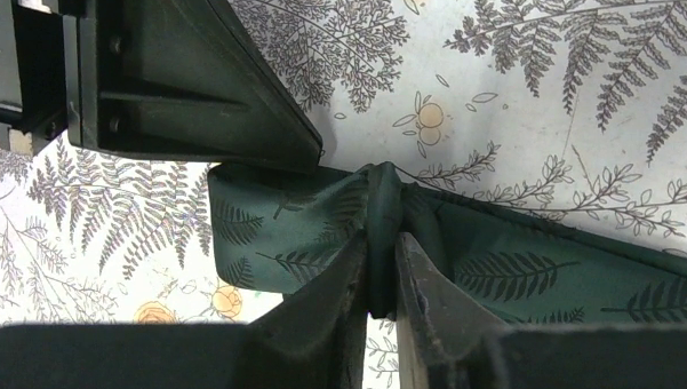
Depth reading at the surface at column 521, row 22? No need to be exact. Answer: ~171 mm
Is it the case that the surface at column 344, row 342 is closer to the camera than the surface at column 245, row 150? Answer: Yes
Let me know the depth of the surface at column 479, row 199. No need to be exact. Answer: ~183 mm
